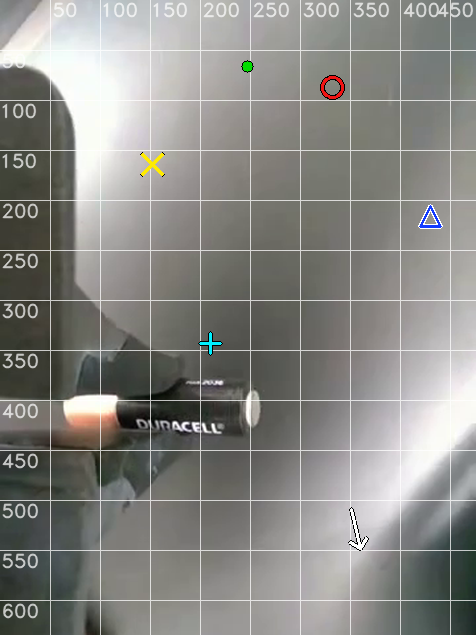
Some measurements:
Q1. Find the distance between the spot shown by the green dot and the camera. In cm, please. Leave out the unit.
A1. 22.1

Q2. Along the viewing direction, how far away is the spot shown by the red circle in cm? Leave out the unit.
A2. 20.6

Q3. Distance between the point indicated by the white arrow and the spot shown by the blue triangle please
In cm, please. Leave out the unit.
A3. 13.6

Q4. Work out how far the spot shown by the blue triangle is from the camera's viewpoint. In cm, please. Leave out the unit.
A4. 18.2

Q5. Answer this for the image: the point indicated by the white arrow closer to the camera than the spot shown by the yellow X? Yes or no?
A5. yes

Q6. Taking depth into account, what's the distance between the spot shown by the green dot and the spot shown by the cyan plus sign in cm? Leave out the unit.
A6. 14.0

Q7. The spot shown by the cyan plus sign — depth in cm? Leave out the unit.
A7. 19.1

